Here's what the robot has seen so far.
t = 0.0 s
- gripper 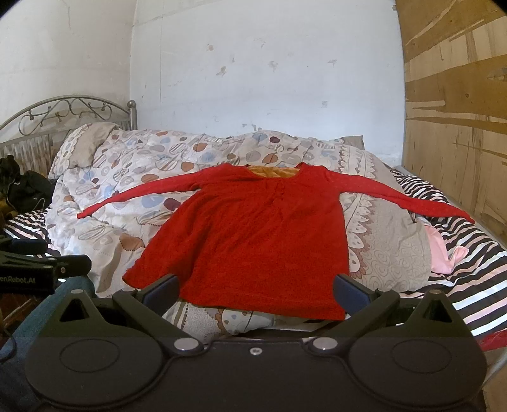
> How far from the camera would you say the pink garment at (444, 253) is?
13.5 in
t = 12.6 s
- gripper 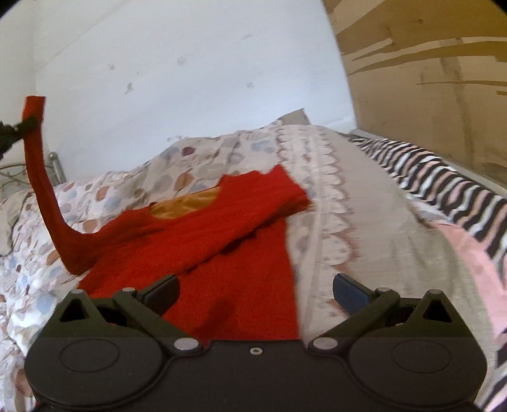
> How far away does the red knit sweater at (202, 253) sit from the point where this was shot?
11.2 in
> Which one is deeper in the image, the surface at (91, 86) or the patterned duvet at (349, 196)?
The surface at (91, 86)
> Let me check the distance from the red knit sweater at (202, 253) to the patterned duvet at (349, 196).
9.2 in
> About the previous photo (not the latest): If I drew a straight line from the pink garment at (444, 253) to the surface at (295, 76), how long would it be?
62.4 in
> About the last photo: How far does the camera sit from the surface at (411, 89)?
26.1 in
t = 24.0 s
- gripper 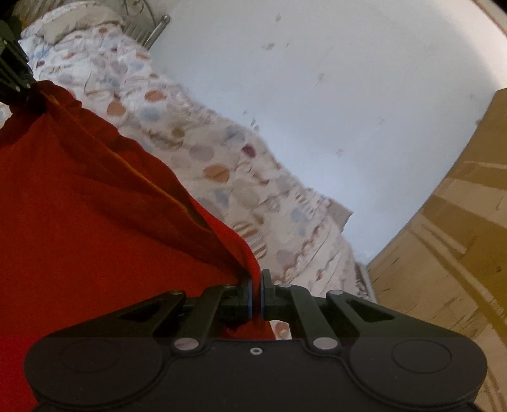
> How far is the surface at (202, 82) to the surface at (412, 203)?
62.2 in
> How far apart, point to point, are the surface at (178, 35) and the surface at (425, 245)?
84.2 in
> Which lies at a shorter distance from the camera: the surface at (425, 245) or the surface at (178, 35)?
The surface at (425, 245)
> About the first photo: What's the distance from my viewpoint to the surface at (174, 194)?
23.8 in
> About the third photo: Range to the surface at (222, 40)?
50.6 in
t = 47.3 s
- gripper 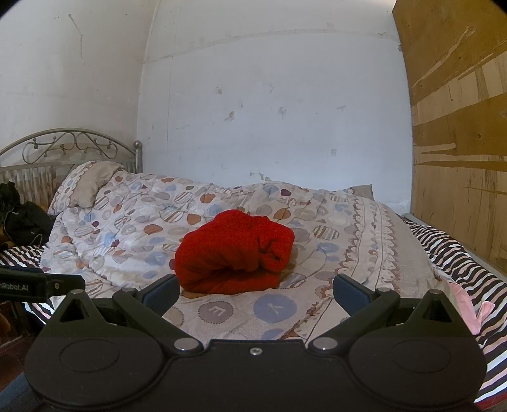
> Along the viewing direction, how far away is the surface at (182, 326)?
12.6 in
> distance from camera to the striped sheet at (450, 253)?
20.4 in
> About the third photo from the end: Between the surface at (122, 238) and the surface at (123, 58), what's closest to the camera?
The surface at (122, 238)
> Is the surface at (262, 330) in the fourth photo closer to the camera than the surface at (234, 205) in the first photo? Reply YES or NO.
YES
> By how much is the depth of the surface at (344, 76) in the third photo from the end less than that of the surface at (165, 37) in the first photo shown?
12.4 in
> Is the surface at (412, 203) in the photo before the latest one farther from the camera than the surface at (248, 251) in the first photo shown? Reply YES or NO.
YES
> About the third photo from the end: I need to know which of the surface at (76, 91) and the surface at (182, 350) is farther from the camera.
The surface at (76, 91)
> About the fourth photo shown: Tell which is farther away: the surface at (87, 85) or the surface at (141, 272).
The surface at (87, 85)
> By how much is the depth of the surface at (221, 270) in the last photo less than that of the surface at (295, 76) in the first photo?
42.4 in
